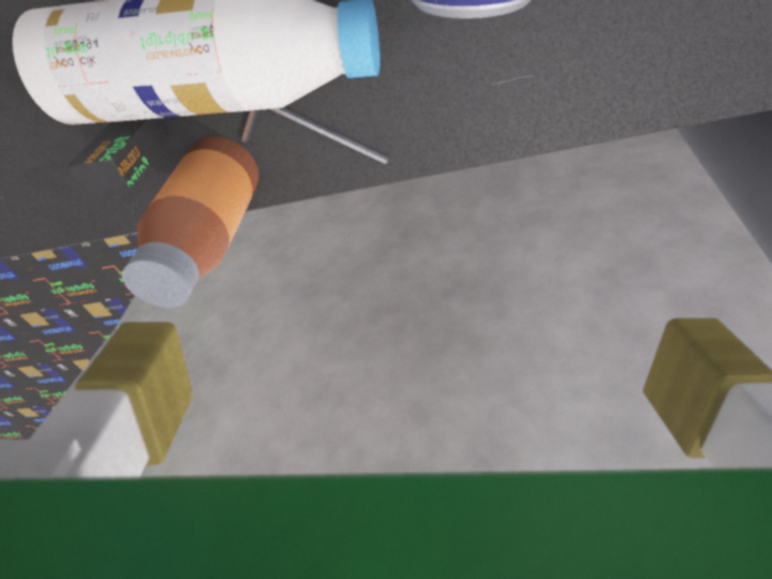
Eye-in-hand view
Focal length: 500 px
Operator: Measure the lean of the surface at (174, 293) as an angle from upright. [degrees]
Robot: 90°
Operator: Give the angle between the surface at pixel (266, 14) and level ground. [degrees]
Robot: 54°
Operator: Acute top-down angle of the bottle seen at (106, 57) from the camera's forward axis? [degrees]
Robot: 79°
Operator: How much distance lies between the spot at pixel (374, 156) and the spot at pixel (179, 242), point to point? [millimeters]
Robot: 116 millimeters
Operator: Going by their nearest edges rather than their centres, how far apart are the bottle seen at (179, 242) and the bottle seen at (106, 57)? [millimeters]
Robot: 27 millimeters
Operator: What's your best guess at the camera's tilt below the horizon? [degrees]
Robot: 45°
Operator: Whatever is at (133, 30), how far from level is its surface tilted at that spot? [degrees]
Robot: 44°
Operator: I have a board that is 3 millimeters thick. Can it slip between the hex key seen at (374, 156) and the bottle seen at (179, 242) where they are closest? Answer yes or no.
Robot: Yes
